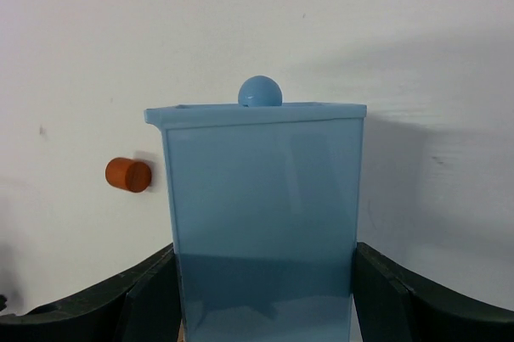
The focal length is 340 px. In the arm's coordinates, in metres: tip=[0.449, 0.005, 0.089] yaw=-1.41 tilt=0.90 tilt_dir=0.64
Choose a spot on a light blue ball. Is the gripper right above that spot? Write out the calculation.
Light blue ball: at (259, 92)
Where the gripper would land: (269, 248)
Offset right in the picture ≈ 0.008 m, ignoring height (the point only appears left of the landing spot because of the viewpoint)
Offset up in the picture ≈ 0.063 m
Picture right, in the arm's axes = (cos(yaw), sin(yaw)) = (cos(-1.41), sin(-1.41)) = (0.160, -0.987)
Picture up, in the arm's axes = (-sin(yaw), cos(yaw)) = (0.987, 0.160)
Move = offset right × picture right + offset up × picture up = 0.008 × (0.160, -0.987) + 0.063 × (0.987, 0.160) = (0.063, 0.002) m
Target = tip + move = (0.449, 0.005) + (0.063, 0.002) = (0.512, 0.007) m
Length of the move = √(0.063² + 0.002²) = 0.063 m
Lined up (within 0.02 m)? 0.063 ≥ 0.02, so no
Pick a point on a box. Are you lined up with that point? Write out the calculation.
Box: at (264, 220)
Where the gripper would land: (269, 248)
Offset right in the picture ≈ 0.013 m
Offset up in the picture ≈ 0.017 m
Picture right, in the arm's axes = (cos(yaw), sin(yaw)) = (cos(-1.41), sin(-1.41)) = (0.160, -0.987)
Picture up, in the arm's axes = (-sin(yaw), cos(yaw)) = (0.987, 0.160)
Move = offset right × picture right + offset up × picture up = 0.013 × (0.160, -0.987) + 0.017 × (0.987, 0.160) = (0.019, -0.010) m
Target = tip + move = (0.449, 0.005) + (0.019, -0.010) = (0.468, -0.005) m
Length of the move = √(0.019² + (-0.010)²) = 0.021 m
Lined up (within 0.02 m)? 0.021 ≥ 0.02, so no
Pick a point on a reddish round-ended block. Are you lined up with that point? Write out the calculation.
Reddish round-ended block: at (128, 175)
Where the gripper would land: (269, 248)
Offset right in the picture ≈ -0.182 m
Offset up in the picture ≈ 0.033 m
Picture right, in the arm's axes = (cos(yaw), sin(yaw)) = (cos(-1.41), sin(-1.41)) = (0.160, -0.987)
Picture up, in the arm's axes = (-sin(yaw), cos(yaw)) = (0.987, 0.160)
Move = offset right × picture right + offset up × picture up = -0.182 × (0.160, -0.987) + 0.033 × (0.987, 0.160) = (0.003, 0.185) m
Target = tip + move = (0.449, 0.005) + (0.003, 0.185) = (0.452, 0.190) m
Length of the move = √(0.003² + 0.185²) = 0.185 m
Lined up (within 0.02 m)? 0.185 ≥ 0.02, so no
